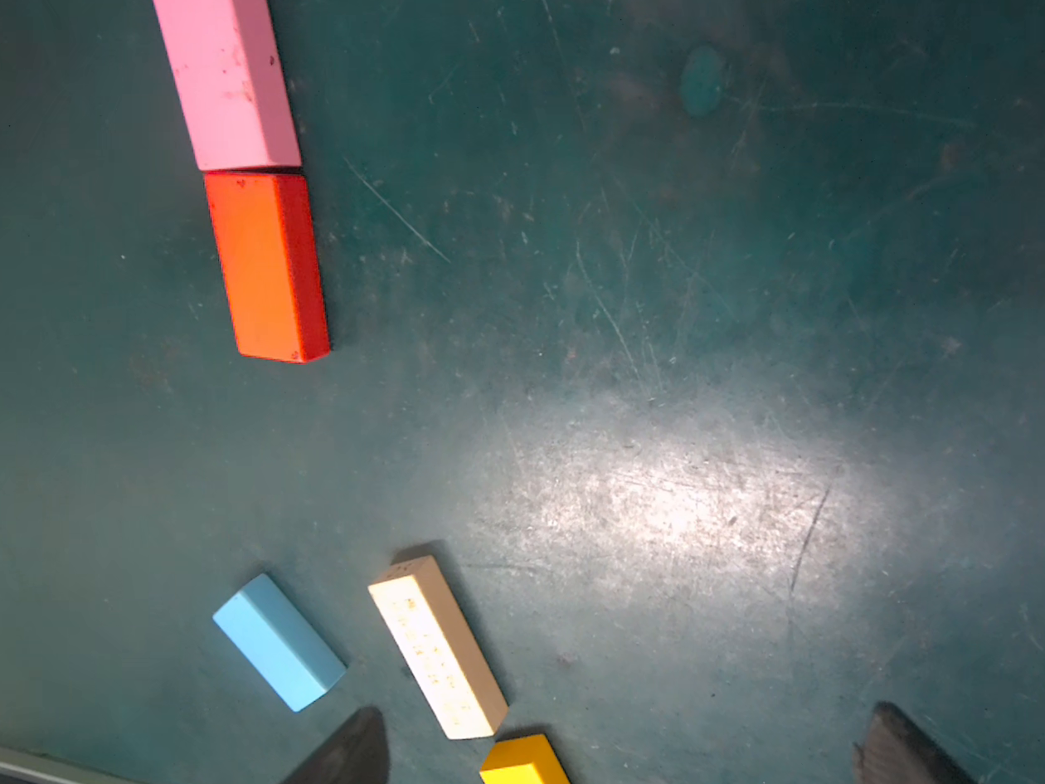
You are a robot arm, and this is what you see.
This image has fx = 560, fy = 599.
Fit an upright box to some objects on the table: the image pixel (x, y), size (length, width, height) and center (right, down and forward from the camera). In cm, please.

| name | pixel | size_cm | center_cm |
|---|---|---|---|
| orange block | [264, 235] | [5.7, 3.2, 1.5] | [-8.5, -4.0, 21.7] |

